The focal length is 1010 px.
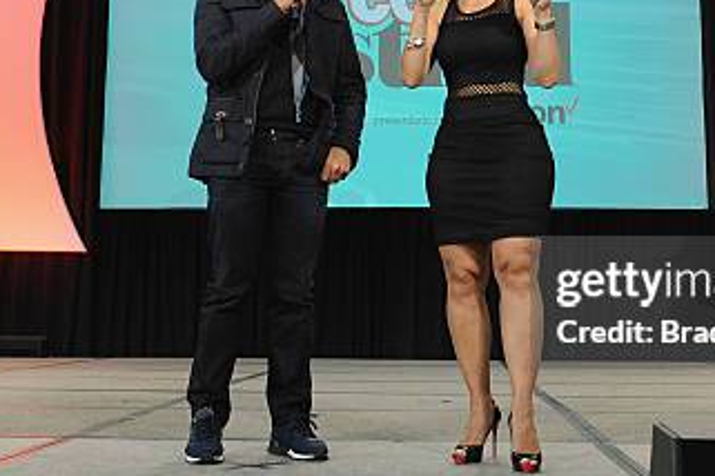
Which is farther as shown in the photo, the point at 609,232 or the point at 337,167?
the point at 609,232

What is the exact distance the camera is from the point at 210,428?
2.34 meters

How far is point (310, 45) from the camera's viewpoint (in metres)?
2.41

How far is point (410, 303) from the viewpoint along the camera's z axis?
6908 millimetres

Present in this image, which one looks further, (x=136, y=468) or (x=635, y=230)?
(x=635, y=230)

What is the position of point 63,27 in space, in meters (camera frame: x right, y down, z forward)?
(-2.05, -1.47, 7.07)

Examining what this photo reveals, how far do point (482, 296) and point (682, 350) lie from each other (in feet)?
15.1

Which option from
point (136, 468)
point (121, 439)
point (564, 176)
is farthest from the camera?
point (564, 176)

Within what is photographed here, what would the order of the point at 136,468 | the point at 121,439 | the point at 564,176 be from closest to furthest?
the point at 136,468
the point at 121,439
the point at 564,176

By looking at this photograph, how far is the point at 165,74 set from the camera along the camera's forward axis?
655 cm

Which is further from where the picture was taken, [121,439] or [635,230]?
[635,230]

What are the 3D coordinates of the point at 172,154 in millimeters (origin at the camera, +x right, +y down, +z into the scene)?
(-1178, -538, 6505)

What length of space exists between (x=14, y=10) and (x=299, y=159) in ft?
17.0

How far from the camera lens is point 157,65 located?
21.5ft

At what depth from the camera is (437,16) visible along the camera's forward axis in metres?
2.33

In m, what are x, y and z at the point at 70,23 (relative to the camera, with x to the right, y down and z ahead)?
(-2.00, -1.50, 7.06)

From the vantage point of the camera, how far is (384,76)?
20.6 feet

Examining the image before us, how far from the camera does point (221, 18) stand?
2.37 m

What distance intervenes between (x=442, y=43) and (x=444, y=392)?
2345 mm

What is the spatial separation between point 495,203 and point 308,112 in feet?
1.70

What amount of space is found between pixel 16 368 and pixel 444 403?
297 centimetres

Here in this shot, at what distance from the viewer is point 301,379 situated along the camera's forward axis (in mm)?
2421

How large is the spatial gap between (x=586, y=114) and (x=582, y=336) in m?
1.45
